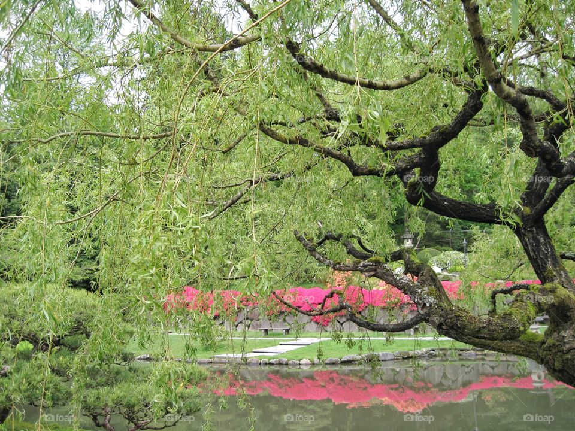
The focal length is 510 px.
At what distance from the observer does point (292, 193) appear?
9.34 ft

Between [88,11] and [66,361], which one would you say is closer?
[88,11]

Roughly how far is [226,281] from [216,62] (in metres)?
1.16

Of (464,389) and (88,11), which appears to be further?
(464,389)

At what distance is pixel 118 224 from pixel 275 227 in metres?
1.41

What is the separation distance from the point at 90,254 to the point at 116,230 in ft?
1.94

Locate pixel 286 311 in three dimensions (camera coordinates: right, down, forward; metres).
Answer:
(-0.01, 0.95, 5.06)

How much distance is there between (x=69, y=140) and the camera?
1.95m

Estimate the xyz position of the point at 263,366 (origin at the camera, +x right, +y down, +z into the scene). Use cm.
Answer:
(-40, 249, 845)

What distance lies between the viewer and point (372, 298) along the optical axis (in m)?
3.66

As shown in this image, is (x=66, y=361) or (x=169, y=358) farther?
(x=66, y=361)

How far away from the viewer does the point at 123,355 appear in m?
4.21

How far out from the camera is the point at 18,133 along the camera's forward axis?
2264 millimetres

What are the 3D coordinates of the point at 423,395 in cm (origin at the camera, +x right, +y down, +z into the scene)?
(171, 228, 649)

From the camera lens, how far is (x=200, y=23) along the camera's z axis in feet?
7.36

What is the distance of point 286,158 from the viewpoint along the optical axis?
2.76 m

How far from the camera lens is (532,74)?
10.4ft

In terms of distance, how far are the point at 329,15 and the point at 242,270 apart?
4.23 feet

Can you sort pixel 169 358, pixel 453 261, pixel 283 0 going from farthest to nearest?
pixel 453 261, pixel 283 0, pixel 169 358

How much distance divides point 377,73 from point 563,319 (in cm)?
159

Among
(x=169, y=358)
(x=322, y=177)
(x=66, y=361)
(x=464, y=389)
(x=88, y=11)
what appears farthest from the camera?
(x=464, y=389)

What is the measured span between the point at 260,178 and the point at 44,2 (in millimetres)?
777

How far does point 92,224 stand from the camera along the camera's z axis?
88.2 inches
